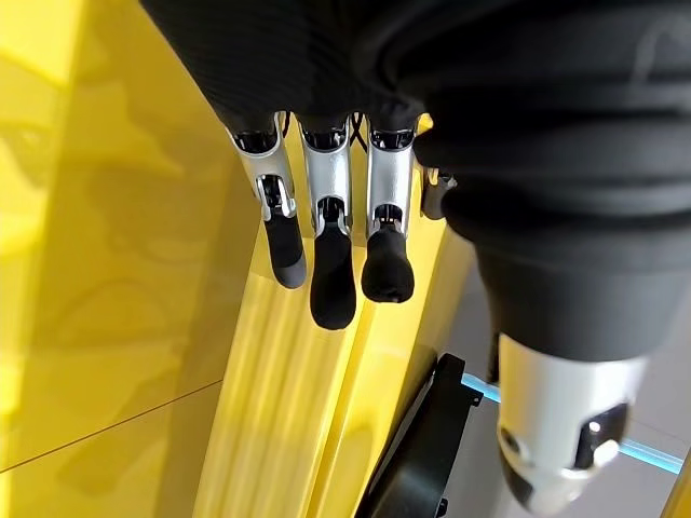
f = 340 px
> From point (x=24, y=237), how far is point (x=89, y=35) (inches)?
approximately 6.0 in
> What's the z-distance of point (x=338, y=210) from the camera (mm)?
approximately 128 mm
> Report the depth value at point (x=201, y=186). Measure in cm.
approximately 36.0 cm
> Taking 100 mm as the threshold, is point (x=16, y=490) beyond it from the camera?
yes
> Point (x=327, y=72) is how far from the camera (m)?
approximately 0.066 m
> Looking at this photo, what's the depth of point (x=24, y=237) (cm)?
approximately 24.3 cm
